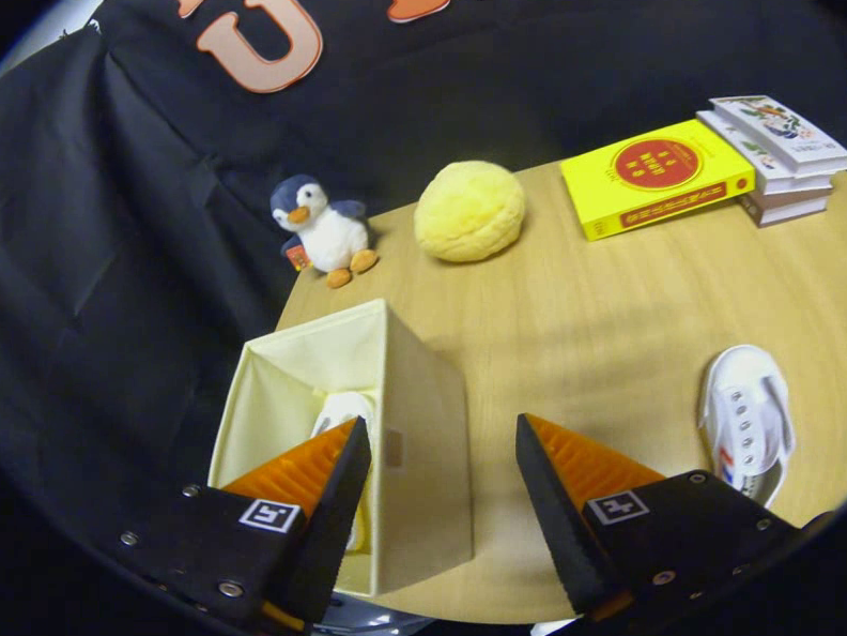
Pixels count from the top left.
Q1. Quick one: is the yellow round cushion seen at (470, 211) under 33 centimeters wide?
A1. Yes.

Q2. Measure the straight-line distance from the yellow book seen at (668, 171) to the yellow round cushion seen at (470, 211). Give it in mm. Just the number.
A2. 276

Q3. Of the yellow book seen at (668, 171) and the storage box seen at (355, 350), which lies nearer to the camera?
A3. storage box

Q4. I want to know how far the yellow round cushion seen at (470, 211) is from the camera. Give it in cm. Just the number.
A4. 42.8

